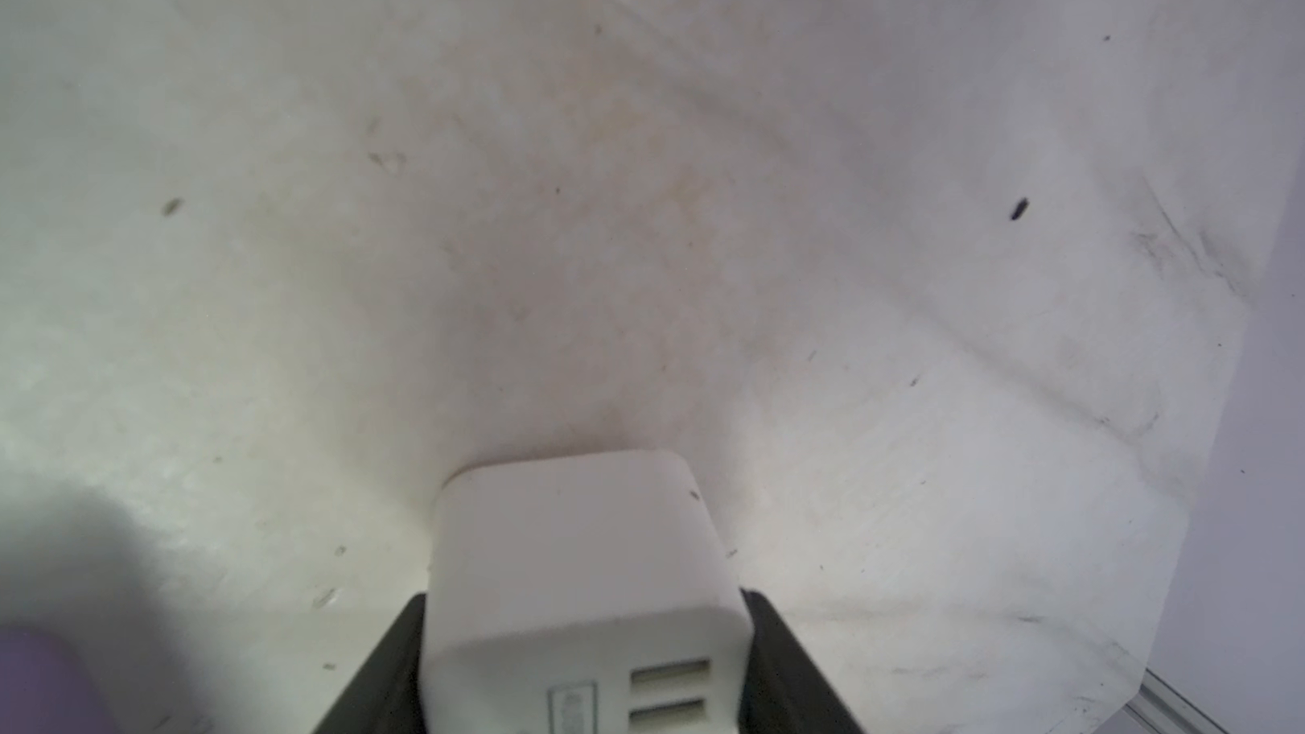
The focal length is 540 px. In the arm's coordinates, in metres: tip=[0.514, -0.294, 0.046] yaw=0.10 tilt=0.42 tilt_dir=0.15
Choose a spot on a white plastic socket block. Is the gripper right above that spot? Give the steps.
White plastic socket block: at (589, 628)
Spot straight below the gripper: (593, 623)
Gap right in the picture ≈ -0.007 m
Gap up in the picture ≈ 0.020 m
Picture right, in the arm's axes = (cos(yaw), sin(yaw)) = (cos(0.10), sin(0.10)) = (0.995, 0.100)
Picture up, in the arm's axes = (-sin(yaw), cos(yaw)) = (-0.100, 0.995)
Move = gap right × picture right + gap up × picture up = -0.007 × (0.995, 0.100) + 0.020 × (-0.100, 0.995) = (-0.009, 0.019) m
New position = tip + move = (0.514, -0.294) + (-0.009, 0.019) = (0.505, -0.275) m
Distance to move = √((-0.009)² + 0.019²) = 0.021 m
Lined up (within 0.02 m)? 0.021 ≥ 0.02, so no
